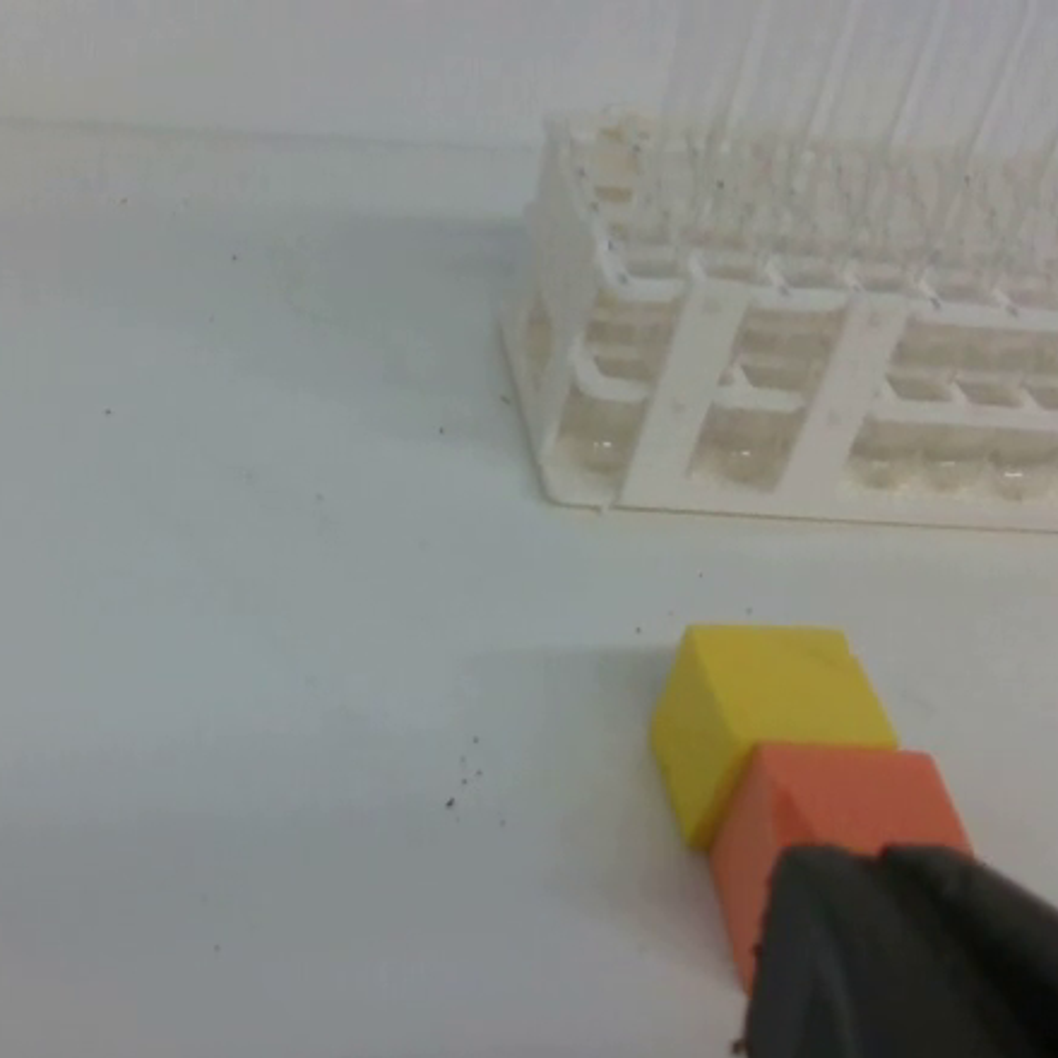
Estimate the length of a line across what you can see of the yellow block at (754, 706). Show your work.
Physical size ≈ 4.5 cm
Edge pixels: (656, 759), (852, 655)
Size in the image = √((852 - 656)² + (759 - 655)²) = 222 px
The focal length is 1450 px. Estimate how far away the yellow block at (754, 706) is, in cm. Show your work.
Distance = focal length × physical size / size in the image = 1450 × 4.5 / 222 = 29.4 cm
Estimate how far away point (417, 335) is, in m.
0.455
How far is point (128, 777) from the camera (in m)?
0.301
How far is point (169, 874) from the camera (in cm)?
28.4
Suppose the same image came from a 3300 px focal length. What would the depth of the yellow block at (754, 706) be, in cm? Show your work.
Distance = focal length × physical size / size in the image = 3300 × 4.5 / 222 = 66.9 cm
